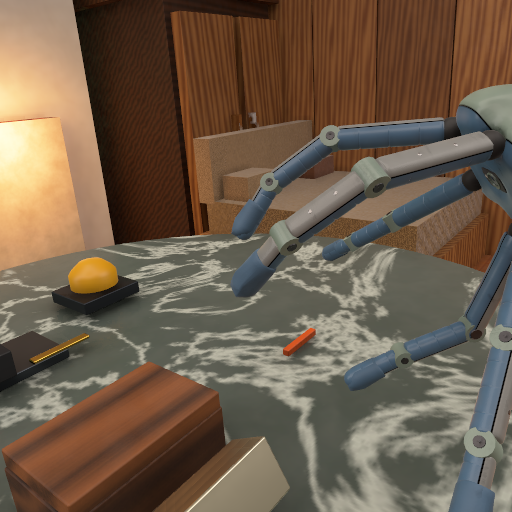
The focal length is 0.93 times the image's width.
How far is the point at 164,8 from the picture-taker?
9.318 feet

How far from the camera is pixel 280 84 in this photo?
12.067ft

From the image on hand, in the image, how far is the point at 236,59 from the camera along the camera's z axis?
3.33 m

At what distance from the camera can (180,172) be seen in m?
3.17

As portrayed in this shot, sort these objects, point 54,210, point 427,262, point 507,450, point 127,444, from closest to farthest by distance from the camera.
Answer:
point 127,444
point 507,450
point 427,262
point 54,210

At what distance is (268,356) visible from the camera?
63.7 centimetres

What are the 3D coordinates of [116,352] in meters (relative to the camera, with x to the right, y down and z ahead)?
(-0.196, 0.136, 0.673)

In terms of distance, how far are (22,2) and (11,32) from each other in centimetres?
18.8

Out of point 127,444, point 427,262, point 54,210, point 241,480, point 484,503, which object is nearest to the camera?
point 484,503

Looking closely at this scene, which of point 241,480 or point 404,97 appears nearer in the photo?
point 241,480

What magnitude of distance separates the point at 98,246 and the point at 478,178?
330.3 cm

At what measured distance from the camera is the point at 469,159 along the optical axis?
9.13 inches

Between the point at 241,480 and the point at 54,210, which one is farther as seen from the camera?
the point at 54,210

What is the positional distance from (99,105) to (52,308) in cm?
301.4

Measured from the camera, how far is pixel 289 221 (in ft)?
0.74

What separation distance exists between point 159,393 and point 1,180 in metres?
2.57

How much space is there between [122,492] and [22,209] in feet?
8.80

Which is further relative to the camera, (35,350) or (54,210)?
(54,210)

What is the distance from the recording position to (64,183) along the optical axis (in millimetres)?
2890

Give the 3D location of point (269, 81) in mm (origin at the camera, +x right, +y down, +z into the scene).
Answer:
(101, -1300, 3567)

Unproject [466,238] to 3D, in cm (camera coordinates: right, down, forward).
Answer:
(120.7, -10.0, 274.5)

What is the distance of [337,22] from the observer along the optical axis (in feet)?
10.92

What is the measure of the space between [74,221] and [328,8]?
2.25 metres
